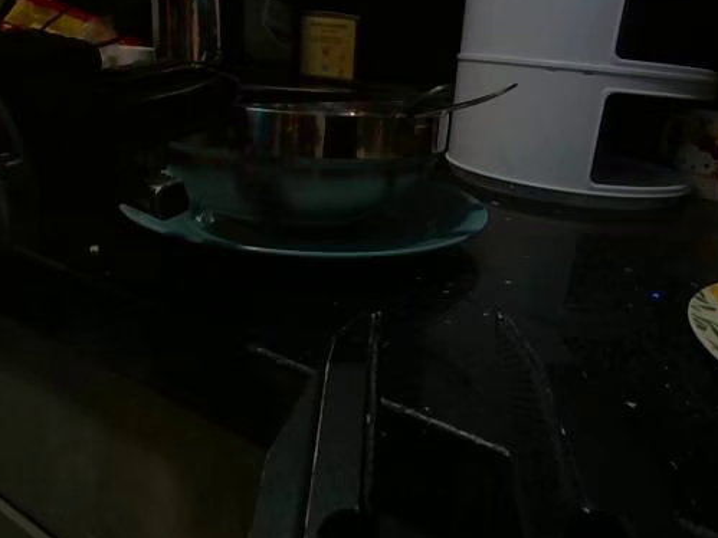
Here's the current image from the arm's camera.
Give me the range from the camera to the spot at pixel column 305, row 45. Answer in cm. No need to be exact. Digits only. 74
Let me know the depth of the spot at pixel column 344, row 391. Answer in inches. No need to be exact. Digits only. 3
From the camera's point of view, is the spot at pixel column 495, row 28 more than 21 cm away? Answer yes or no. yes
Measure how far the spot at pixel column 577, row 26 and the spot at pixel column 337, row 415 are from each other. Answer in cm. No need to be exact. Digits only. 44
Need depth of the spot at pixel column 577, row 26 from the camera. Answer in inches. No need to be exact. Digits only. 17
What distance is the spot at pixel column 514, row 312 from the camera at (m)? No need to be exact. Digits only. 0.26
